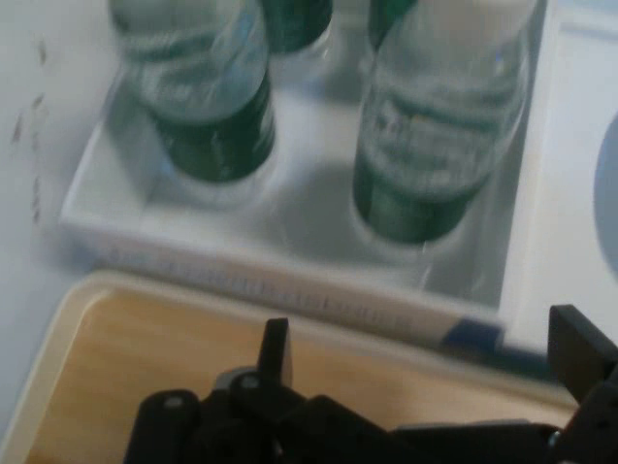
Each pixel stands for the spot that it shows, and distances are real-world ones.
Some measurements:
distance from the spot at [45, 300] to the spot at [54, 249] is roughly 2.9 cm
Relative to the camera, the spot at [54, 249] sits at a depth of 33.2 cm.
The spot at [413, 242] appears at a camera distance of 30.8 cm.
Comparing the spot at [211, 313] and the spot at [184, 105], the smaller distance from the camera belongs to the spot at [184, 105].
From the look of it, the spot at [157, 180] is 34.2 cm from the camera.
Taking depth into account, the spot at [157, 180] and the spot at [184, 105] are 11.1 cm apart.
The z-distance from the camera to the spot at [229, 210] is 33.6 cm.
